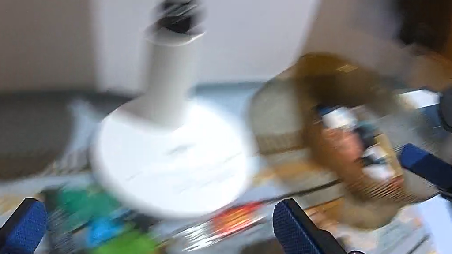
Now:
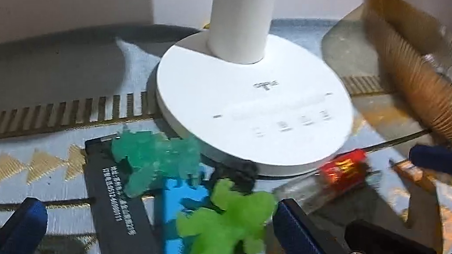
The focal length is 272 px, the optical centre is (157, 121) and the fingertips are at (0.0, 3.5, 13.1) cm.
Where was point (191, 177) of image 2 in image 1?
[113, 218]
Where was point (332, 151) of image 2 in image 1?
[227, 203]
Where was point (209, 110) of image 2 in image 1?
[130, 170]
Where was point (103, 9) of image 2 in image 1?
[64, 74]
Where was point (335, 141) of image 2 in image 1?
[229, 196]
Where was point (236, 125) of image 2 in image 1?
[150, 182]
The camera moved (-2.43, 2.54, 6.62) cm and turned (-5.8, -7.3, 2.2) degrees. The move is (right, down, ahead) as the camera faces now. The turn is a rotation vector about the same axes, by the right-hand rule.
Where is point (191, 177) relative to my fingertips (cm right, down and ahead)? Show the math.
Match in image 1: (113, 218)
Lens distortion: too large to triangulate
Estimated depth ≈ 13.5 cm
Right of the camera = (x − centre x) × depth / focal length = (191 − 157) × 13.5 / 272 = 1.7 cm
Down from the camera = (y − centre y) × depth / focal length = (177 − 121) × 13.5 / 272 = 2.8 cm
From the fingertips = (right, down, depth) − fingertips = (1.7, 2.8, 13.5) − (0.0, 3.5, 13.1) = (1.7, -0.7, 0.4) cm
Would the fingertips close on that exact spot? maybe
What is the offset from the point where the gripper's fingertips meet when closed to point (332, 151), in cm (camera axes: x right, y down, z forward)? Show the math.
Match in image 1: (227, 203)
Lens distortion: too large to triangulate
Estimated depth ≈ 14.4 cm
Right of the camera ≈ 11.0 cm
Down from the camera ≈ 1.9 cm
From the fingertips = (right, down, depth) − fingertips = (11.0, 1.9, 14.4) − (0.0, 3.5, 13.1) = (11.0, -1.6, 1.3) cm
Would the fingertips close on that exact spot? no
